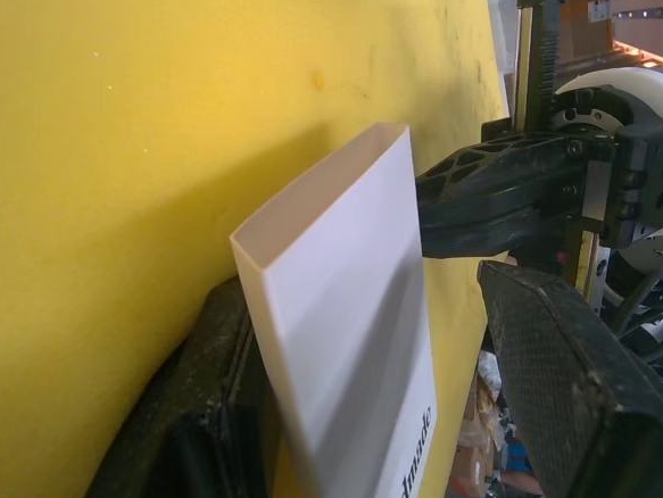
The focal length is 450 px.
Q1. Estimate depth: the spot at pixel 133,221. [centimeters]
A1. 6.6

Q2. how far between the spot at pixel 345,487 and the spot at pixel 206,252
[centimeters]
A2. 4.5

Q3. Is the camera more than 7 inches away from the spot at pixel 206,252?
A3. No.

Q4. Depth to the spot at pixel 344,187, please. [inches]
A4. 2.7

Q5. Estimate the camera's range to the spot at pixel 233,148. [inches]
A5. 3.3

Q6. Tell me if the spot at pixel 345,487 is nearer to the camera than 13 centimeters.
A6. Yes.

